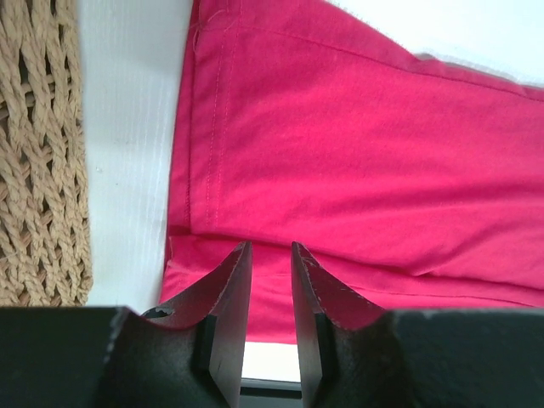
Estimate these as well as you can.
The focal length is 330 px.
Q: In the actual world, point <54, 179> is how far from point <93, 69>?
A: ~6.4 centimeters
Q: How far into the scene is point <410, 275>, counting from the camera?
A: ~28.3 centimeters
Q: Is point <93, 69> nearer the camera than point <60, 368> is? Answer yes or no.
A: no
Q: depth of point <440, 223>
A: ~25.7 centimeters
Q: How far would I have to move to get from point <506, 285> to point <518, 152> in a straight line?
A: ~14.8 centimeters
